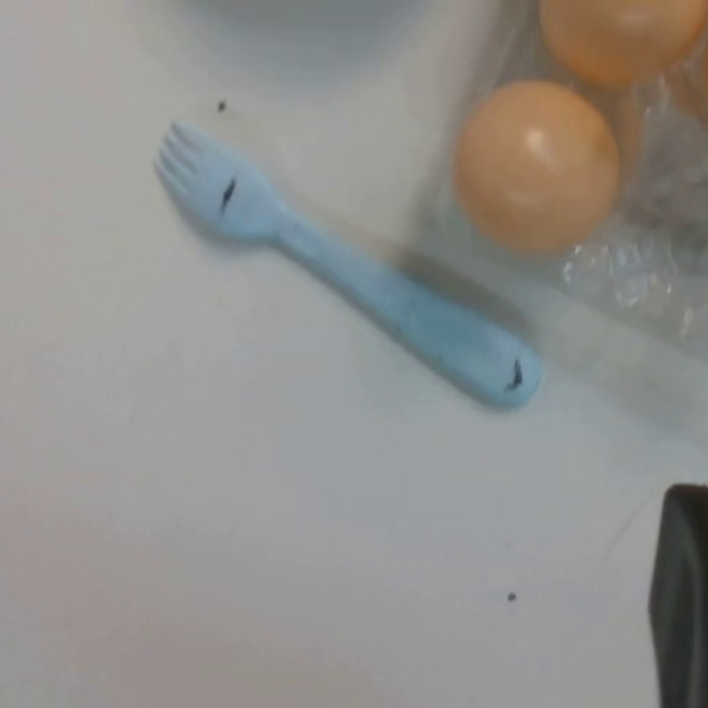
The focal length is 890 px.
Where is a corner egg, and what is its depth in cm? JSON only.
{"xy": [537, 165], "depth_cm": 23.1}
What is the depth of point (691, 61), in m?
0.249
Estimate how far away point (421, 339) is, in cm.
29.9
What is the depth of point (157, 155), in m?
0.331
